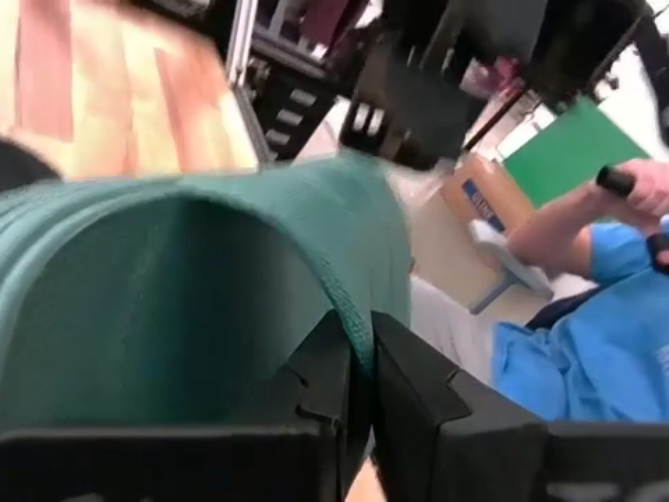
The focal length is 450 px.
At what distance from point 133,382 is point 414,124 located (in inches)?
6.25

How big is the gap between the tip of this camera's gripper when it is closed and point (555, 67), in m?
0.14

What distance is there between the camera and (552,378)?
2.661ft

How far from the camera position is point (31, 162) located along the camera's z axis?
28.9cm

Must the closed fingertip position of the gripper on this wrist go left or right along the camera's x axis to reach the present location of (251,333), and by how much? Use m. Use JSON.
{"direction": "left", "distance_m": 0.033}

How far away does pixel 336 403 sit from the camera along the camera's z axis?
0.06 m

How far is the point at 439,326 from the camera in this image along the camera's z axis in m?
0.87

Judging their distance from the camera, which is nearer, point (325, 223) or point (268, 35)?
point (325, 223)

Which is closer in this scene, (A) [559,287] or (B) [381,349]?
(B) [381,349]

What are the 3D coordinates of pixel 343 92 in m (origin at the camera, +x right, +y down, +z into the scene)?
(0.016, -0.288, 0.825)

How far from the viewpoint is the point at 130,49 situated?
518 millimetres

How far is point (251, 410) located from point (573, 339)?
3.096 ft

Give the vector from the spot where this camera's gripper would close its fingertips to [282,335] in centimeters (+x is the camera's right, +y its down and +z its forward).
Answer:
(-2.4, 0.6, 3.2)

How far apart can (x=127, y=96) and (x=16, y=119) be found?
127 mm

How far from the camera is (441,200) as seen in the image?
3.50 m

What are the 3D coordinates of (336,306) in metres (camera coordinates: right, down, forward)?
(0.000, 0.011, 0.087)

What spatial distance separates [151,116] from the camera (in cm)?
45.8

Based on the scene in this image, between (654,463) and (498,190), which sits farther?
(498,190)

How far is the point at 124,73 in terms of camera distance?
482 mm

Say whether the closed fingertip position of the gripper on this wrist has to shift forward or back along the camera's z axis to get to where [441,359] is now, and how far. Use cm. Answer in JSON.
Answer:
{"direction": "back", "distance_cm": 3.2}

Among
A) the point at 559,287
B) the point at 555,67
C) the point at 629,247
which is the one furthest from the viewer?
the point at 559,287

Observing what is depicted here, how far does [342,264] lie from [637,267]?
97.3cm

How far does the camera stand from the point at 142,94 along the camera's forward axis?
47.3 centimetres

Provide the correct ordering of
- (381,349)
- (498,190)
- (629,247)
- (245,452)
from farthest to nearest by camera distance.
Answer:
(498,190) → (629,247) → (381,349) → (245,452)

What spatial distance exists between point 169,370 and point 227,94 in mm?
532

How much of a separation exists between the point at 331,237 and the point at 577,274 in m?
0.98

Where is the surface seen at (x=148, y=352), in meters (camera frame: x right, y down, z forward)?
(-0.049, 0.027, 0.117)
